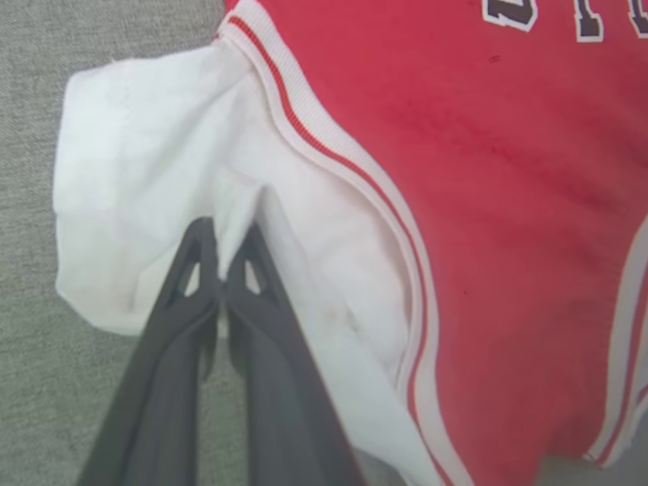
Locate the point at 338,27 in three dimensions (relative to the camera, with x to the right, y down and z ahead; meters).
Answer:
(0.005, -0.073, 0.161)

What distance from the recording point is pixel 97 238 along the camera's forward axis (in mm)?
122

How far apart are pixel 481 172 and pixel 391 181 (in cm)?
3.6

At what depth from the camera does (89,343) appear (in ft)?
0.420

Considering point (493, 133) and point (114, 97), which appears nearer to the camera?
point (114, 97)

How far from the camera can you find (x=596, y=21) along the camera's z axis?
202 mm

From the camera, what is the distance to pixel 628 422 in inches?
7.30

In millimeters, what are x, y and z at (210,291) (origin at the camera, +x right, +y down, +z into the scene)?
(-19, 8, 80)

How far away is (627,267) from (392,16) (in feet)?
0.398

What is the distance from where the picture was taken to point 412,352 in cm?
15.5

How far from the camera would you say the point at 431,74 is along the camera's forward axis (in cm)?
16.8

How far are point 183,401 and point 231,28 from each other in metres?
0.117

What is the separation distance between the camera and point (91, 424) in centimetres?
12.7

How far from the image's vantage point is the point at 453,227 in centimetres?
16.8

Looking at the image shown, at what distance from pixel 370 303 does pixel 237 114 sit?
70mm

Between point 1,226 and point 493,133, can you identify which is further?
point 493,133

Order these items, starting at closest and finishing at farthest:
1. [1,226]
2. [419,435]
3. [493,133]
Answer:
1. [1,226]
2. [419,435]
3. [493,133]

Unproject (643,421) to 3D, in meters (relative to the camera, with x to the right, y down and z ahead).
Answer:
(0.113, 0.063, 0.195)

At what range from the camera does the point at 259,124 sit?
146 millimetres

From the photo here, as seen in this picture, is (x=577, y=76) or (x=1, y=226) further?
(x=577, y=76)

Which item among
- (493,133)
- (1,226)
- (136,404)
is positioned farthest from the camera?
(493,133)

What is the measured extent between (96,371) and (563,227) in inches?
6.27

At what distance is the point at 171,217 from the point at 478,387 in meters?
0.107
